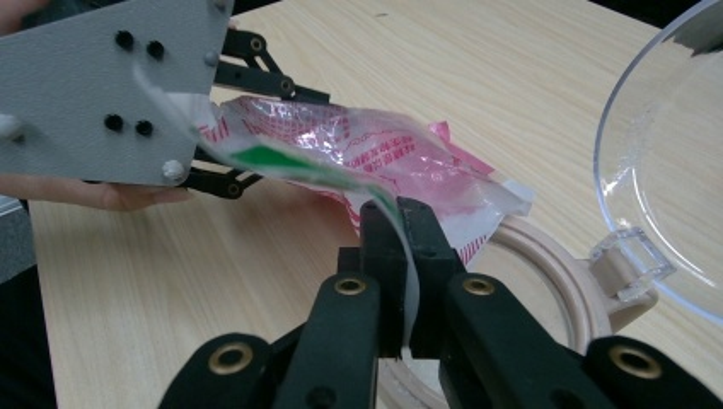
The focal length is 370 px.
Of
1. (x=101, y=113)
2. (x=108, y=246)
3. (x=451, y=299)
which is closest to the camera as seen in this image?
(x=451, y=299)

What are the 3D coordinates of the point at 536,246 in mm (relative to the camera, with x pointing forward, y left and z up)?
(131, -63, -14)

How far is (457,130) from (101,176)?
0.260m

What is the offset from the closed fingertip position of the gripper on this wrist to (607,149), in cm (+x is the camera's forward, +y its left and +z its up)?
(0.2, -6.8, 2.6)

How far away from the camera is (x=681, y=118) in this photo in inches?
12.00

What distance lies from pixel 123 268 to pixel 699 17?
11.39 inches

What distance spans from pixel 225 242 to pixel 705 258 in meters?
0.303

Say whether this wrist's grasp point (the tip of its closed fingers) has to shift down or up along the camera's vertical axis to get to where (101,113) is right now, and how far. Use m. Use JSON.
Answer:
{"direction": "up", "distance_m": 0.032}

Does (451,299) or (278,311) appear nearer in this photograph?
(451,299)

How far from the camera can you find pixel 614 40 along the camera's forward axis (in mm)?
383

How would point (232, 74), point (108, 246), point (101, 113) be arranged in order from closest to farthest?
1. point (101, 113)
2. point (232, 74)
3. point (108, 246)

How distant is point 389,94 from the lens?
336 millimetres

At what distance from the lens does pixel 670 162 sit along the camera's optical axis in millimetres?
276

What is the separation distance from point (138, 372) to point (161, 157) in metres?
0.150

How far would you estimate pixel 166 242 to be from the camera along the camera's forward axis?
0.809 ft

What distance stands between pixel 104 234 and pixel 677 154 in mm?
424

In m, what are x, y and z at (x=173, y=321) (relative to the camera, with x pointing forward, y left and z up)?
(0.213, 0.108, -0.067)

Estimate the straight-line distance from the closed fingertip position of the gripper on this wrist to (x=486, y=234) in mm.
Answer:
34

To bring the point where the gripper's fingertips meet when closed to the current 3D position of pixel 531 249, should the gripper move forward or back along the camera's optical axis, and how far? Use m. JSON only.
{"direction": "forward", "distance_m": 0.019}

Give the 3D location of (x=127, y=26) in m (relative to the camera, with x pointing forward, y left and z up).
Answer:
(0.092, 0.058, 0.045)

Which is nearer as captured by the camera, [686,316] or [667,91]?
[667,91]

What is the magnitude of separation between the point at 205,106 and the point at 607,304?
14.2cm

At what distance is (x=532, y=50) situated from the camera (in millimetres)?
375

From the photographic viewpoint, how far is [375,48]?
0.386 metres

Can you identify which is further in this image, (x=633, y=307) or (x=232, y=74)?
(x=232, y=74)

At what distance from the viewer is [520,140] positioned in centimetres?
29.5

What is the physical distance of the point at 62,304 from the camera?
222mm
